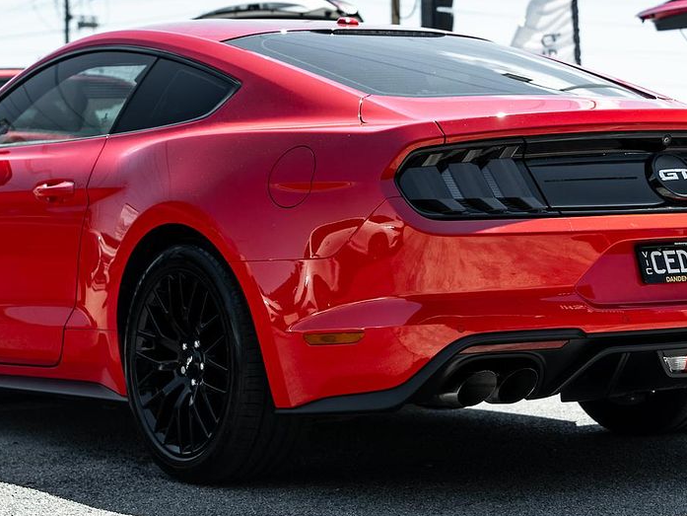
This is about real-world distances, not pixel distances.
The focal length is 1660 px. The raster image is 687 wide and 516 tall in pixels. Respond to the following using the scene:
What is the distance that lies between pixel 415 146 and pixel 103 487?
156 centimetres

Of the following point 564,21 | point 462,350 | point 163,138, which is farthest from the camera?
point 564,21

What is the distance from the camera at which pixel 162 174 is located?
17.1ft

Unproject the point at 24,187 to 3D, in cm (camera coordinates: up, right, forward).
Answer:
(25, -113, 589)

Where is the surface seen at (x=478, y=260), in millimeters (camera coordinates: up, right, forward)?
(-8, 367, 4528)

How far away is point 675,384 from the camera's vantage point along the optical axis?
191 inches

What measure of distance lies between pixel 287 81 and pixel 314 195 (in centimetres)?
59

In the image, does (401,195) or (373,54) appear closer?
(401,195)

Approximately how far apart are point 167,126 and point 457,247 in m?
1.36

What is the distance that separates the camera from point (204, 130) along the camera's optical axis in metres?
5.21

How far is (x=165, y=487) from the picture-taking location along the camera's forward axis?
5.19 metres

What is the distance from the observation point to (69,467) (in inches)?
222

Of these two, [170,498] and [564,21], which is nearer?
[170,498]

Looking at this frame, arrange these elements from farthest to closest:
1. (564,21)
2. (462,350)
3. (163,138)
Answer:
1. (564,21)
2. (163,138)
3. (462,350)

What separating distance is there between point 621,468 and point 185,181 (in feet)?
5.61

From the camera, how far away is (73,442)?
621cm

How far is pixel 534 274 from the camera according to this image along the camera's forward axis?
15.0 ft

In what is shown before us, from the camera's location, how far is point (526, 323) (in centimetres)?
456

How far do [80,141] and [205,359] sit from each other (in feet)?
3.72

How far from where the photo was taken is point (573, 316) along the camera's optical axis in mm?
4584

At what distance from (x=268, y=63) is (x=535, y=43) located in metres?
18.8

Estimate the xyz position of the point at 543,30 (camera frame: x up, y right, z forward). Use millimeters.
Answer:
(3259, 2864, 23766)
